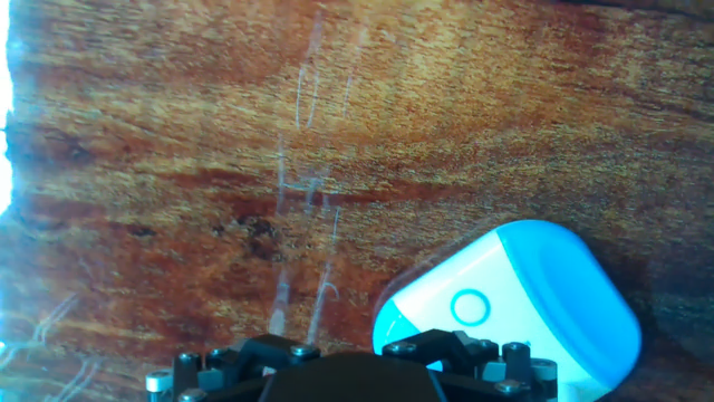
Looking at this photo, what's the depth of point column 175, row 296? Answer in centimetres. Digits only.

38.8

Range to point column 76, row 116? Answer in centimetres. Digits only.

34.5

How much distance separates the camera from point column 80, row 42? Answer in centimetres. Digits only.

32.9

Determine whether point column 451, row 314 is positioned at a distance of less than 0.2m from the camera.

no

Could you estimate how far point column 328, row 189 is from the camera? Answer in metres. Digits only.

0.357

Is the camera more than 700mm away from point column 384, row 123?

no

